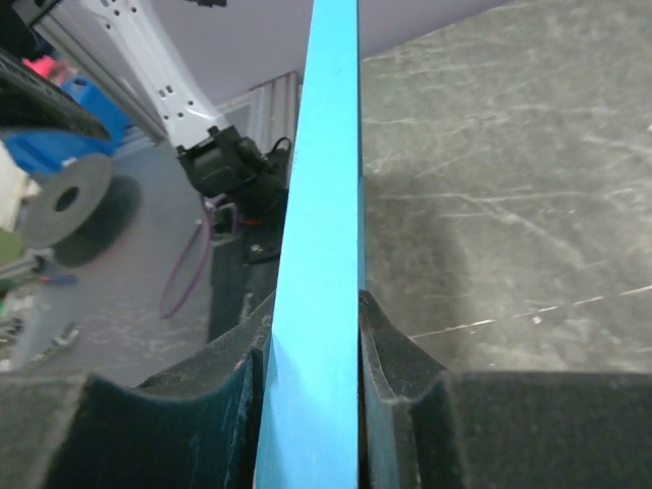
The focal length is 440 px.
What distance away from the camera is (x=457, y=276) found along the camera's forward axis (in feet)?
1.543

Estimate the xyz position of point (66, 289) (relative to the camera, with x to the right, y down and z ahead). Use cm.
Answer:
(-43.6, 7.6, 75.5)

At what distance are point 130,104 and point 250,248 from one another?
419 millimetres

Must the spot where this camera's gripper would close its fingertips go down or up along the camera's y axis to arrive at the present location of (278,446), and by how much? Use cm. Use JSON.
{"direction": "down", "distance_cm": 2.2}

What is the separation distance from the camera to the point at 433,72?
65.8 cm

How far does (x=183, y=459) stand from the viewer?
5.6 centimetres

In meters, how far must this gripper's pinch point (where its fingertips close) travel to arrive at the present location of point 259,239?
0.472

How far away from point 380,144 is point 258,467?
577 millimetres

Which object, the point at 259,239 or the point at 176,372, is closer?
the point at 176,372

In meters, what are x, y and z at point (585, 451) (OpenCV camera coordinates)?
(0.018, 0.014, 0.029)

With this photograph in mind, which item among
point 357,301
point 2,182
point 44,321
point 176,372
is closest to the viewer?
point 176,372

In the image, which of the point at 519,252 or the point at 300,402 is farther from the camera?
the point at 519,252

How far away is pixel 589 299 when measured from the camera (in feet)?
1.305

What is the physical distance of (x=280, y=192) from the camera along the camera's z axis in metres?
0.626

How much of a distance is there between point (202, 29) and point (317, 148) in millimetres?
707

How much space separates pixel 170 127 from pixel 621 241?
1.625ft

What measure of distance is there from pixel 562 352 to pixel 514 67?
1.315 ft

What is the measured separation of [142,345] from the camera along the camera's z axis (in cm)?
61.2

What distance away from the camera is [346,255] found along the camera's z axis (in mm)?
113

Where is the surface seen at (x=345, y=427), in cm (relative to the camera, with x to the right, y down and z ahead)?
(0.4, 3.6, 8.8)

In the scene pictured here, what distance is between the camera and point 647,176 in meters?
0.439

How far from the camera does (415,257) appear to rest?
50.6cm

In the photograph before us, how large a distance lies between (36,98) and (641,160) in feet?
1.725

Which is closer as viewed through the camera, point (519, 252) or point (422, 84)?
point (519, 252)

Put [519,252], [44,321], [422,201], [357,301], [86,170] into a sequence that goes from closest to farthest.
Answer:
[357,301] → [519,252] → [422,201] → [44,321] → [86,170]

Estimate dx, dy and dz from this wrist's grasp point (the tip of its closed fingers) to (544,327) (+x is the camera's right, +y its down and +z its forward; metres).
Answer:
(0.204, 0.059, 0.253)

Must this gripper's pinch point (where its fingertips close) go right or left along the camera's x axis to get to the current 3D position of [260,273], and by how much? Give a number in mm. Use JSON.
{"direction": "left", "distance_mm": 85}
